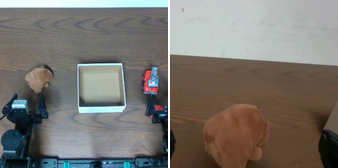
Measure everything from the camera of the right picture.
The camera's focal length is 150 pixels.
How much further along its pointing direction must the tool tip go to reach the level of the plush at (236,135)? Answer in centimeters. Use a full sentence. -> Depth-wise, along the approach, the plush at (236,135) lies in front of the fingers by 8.8 centimeters.
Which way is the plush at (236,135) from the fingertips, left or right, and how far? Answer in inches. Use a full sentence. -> The lateral move that lines the hand up with the plush at (236,135) is 0.4 inches left.
